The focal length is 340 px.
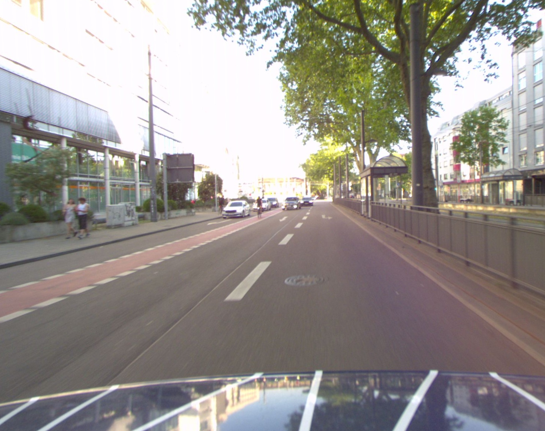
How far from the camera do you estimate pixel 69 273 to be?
978 centimetres

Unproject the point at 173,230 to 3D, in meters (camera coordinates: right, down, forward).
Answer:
(-5.62, 0.83, 21.12)

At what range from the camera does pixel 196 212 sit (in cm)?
3328

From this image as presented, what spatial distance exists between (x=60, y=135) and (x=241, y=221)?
15.4 meters

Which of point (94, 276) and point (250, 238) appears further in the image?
point (250, 238)

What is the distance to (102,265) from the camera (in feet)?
34.5

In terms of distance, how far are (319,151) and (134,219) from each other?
42875 mm

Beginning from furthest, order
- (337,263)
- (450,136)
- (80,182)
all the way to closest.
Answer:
(450,136) → (80,182) → (337,263)

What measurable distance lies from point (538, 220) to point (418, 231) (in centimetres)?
1340

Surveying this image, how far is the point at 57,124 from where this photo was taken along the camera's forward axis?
2723 cm

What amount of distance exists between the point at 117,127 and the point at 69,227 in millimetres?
21775

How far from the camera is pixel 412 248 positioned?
840 centimetres

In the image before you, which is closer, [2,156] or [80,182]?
[2,156]

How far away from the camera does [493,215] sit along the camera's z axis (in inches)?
812

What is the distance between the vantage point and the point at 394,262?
767 centimetres

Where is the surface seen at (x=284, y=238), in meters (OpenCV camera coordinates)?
(0.59, 0.91, 13.75)

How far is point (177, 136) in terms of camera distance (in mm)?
49096

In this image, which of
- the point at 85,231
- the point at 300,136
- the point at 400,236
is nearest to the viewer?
the point at 400,236

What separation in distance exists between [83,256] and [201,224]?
40.3ft

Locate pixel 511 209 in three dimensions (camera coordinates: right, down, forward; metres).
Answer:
(17.37, -0.40, 22.41)

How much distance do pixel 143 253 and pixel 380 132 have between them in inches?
596

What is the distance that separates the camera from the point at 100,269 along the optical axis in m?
9.94

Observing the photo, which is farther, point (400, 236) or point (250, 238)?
point (250, 238)
